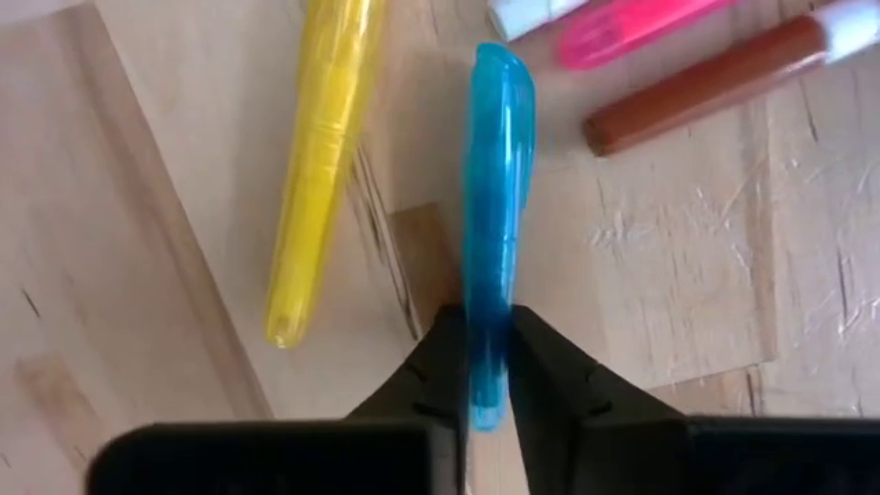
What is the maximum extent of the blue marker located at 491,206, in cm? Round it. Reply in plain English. around 8 cm
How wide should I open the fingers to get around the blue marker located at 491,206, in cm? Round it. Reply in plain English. About 1 cm, judging by the image.
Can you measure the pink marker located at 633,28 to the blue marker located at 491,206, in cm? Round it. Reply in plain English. Somewhere around 4 cm.
